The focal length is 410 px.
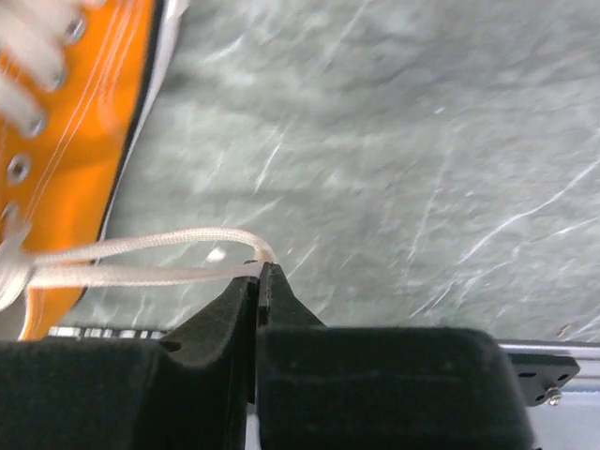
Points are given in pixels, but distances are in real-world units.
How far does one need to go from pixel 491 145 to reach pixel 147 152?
0.169 metres

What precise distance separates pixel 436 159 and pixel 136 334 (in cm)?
22.2

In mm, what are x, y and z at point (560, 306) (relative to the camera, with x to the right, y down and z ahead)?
(188, 59, 302)

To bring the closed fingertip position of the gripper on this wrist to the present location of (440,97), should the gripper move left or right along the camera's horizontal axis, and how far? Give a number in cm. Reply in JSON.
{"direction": "right", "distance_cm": 7.7}

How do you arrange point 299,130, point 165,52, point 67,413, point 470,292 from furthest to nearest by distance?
point 470,292 > point 299,130 > point 165,52 > point 67,413

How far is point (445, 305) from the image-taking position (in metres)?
0.287

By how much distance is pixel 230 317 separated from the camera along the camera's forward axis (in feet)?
0.312

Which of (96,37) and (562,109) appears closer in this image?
(96,37)

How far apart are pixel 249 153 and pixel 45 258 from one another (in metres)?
0.098

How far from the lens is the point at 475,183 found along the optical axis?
0.221 m

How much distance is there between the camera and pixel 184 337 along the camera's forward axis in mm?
83

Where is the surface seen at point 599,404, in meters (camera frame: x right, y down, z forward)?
(0.290, 0.174, 0.406)

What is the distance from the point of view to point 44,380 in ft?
0.104

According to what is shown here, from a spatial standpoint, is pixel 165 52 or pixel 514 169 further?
pixel 514 169

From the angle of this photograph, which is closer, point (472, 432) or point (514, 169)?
point (472, 432)

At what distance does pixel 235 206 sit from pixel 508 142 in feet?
0.466

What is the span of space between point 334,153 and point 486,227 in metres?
0.108

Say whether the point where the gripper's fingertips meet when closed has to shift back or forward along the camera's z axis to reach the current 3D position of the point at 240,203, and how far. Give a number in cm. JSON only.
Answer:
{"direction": "forward", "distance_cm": 6.5}

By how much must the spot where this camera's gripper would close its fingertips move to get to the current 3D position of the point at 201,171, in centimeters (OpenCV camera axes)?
(-3.6, -4.5, 5.0)

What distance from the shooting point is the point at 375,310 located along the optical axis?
0.931ft

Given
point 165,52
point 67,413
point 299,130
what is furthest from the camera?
point 299,130

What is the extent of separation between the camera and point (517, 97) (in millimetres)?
192

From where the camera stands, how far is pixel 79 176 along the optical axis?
0.482 feet

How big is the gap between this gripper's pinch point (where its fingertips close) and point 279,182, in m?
0.071

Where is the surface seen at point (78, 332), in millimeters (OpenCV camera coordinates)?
(-150, 73, 267)

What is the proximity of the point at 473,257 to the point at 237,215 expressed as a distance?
150mm

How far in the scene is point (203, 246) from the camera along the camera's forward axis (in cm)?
23.0
